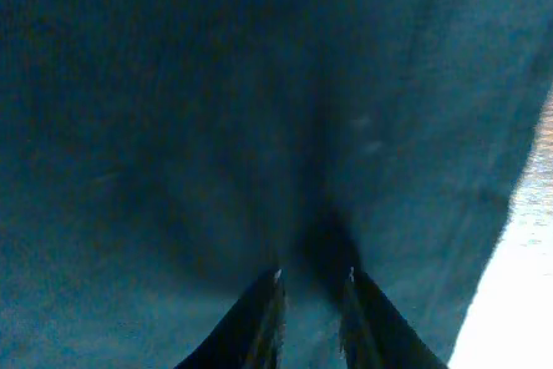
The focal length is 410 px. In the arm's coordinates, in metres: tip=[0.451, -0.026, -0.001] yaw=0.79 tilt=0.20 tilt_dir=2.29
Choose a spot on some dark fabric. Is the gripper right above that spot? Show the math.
Dark fabric: at (202, 80)
Going straight down, the gripper lands at: (312, 277)
Error right in the image ≈ -0.024 m
Error up in the image ≈ 0.048 m
Image right, in the arm's axes = (cos(yaw), sin(yaw)) = (cos(0.79), sin(0.79)) = (0.704, 0.710)
Image up, in the arm's axes = (-sin(yaw), cos(yaw)) = (-0.710, 0.704)
Move = error right × image right + error up × image up = -0.024 × (0.704, 0.710) + 0.048 × (-0.710, 0.704) = (-0.051, 0.017) m
New position = tip + move = (0.451, -0.026) + (-0.051, 0.017) = (0.400, -0.009) m
Length of the move = √((-0.051)² + 0.017²) = 0.054 m
Lined up (within 0.02 m)? 0.054 ≥ 0.02, so no
